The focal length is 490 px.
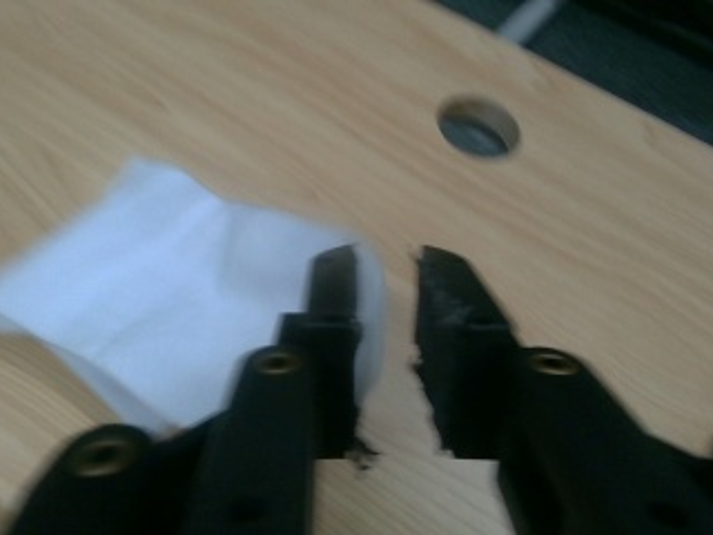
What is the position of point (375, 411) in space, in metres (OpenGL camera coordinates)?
(0.007, -0.058, -0.196)

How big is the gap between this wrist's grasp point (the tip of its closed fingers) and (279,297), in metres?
0.105

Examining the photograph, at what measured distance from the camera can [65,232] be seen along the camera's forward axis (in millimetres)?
211

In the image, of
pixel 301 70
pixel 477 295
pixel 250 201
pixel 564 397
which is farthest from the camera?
pixel 301 70

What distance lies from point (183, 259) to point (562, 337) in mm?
176

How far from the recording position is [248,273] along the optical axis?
212 mm

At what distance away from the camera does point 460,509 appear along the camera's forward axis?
184 mm

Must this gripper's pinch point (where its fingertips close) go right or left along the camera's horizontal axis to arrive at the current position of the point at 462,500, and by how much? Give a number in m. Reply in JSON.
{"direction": "right", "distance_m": 0.036}

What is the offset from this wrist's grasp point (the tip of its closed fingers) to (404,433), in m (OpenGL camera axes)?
(0.014, -0.060, -0.081)

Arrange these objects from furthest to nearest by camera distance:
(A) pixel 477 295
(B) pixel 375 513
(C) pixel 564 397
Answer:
(B) pixel 375 513, (A) pixel 477 295, (C) pixel 564 397

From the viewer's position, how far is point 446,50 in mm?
316

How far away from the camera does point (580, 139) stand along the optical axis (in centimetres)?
29.3

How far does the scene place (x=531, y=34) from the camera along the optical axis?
4.101ft

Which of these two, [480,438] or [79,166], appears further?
[79,166]

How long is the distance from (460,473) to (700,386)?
0.124 m

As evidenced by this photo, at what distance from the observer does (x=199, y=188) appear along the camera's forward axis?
23.1 centimetres

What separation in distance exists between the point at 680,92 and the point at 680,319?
1256mm

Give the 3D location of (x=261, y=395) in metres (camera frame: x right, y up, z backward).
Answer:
(-0.013, -0.017, -0.064)

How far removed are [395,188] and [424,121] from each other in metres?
0.054

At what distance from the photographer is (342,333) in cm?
7.7

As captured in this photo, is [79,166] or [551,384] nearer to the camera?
[551,384]

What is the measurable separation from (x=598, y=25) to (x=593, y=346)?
1377mm

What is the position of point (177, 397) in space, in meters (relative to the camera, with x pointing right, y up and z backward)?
(-0.070, -0.051, -0.186)

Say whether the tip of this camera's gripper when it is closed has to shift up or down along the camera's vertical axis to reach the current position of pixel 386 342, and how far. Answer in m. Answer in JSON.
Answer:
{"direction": "down", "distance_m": 0.026}

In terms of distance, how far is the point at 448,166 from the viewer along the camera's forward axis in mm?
267

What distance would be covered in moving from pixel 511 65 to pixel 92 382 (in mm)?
301
